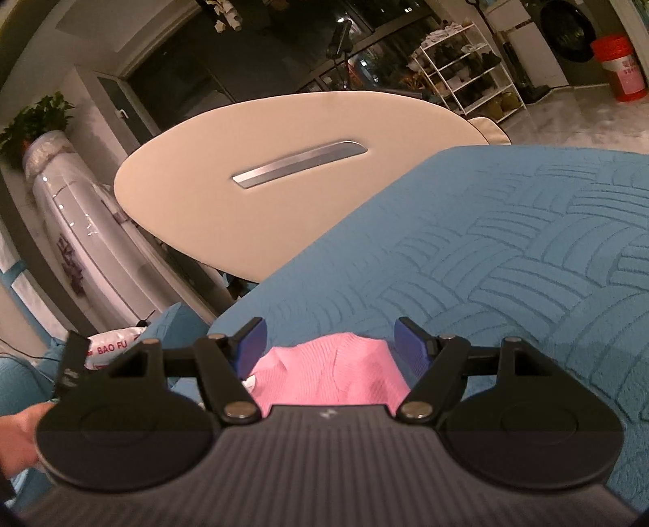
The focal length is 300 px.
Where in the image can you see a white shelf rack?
[467,69]

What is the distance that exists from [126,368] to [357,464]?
0.239 feet

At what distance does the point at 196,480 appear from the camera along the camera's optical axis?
3.9cm

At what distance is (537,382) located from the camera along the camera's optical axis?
0.06m

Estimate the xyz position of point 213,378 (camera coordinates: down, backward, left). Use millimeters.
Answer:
(29, -73, 31)

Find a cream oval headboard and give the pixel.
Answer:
(292, 170)

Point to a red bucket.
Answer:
(619, 65)

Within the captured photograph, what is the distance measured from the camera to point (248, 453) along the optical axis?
0.05m

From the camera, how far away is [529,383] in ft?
0.20

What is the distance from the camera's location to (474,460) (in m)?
0.04

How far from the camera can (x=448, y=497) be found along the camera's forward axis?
0.04 m

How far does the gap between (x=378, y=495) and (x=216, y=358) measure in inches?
2.47

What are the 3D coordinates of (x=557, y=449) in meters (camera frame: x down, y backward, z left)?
(0.036, -0.040, -0.045)

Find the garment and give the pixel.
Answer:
(329, 377)

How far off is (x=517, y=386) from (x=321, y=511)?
0.06 meters

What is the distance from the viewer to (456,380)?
2.87 inches

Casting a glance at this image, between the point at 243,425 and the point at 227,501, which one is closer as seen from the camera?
the point at 227,501

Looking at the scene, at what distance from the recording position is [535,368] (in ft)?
0.24

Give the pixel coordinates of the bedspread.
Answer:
[507,260]

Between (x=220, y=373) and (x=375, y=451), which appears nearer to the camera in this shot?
(x=375, y=451)

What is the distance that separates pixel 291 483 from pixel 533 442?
0.05 metres
